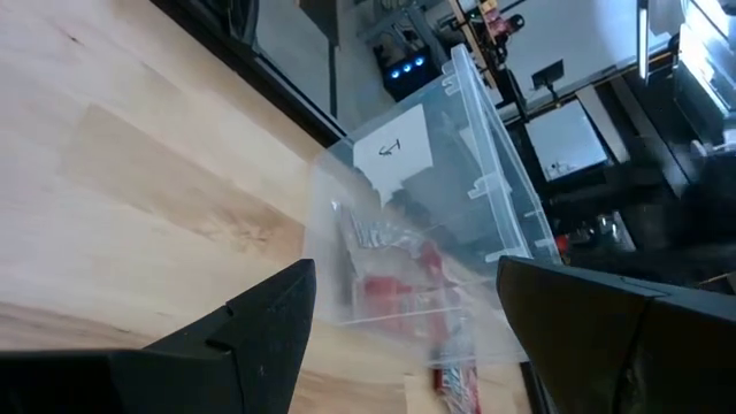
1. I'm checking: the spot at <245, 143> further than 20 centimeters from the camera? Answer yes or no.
Yes.
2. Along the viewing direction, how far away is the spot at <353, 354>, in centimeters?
28.2 centimeters.
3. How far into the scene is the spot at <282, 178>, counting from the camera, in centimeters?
28.7 centimeters.
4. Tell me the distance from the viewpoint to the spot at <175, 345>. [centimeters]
6.1 centimeters.
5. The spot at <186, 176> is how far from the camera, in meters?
0.213 meters.
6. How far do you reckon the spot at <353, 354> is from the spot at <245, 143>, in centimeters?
17.6 centimeters.
